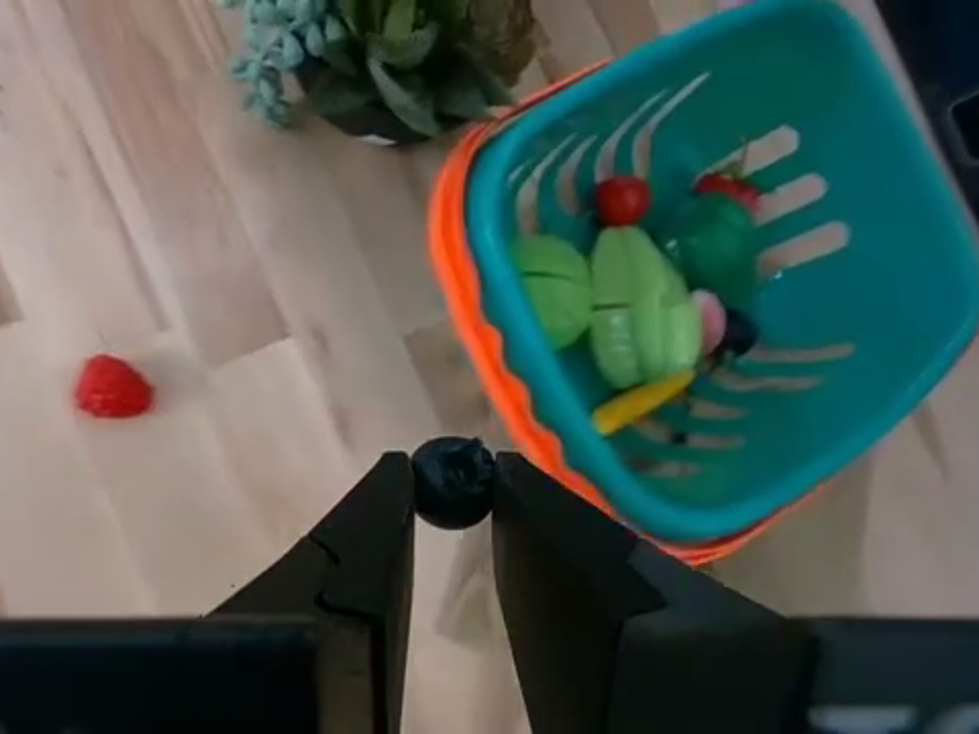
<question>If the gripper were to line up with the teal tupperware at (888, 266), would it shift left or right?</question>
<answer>right</answer>
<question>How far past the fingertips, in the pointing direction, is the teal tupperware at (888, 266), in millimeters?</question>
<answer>approximately 210 mm</answer>
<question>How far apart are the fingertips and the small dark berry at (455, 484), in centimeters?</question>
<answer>approximately 0.7 cm</answer>
